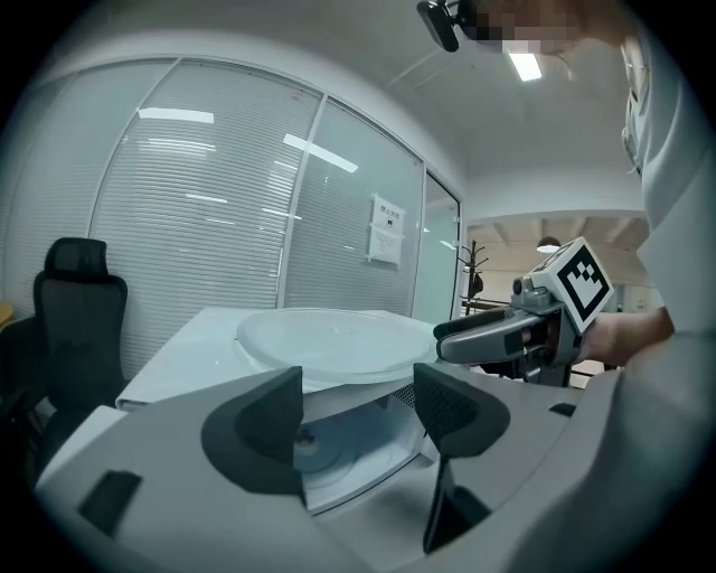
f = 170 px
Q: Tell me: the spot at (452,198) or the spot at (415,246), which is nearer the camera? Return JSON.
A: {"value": "spot at (415,246)"}
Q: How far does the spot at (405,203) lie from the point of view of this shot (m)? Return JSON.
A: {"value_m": 1.27}
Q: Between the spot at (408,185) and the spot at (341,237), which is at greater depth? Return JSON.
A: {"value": "spot at (408,185)"}
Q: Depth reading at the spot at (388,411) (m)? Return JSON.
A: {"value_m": 0.27}
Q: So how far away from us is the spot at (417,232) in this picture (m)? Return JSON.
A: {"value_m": 1.38}
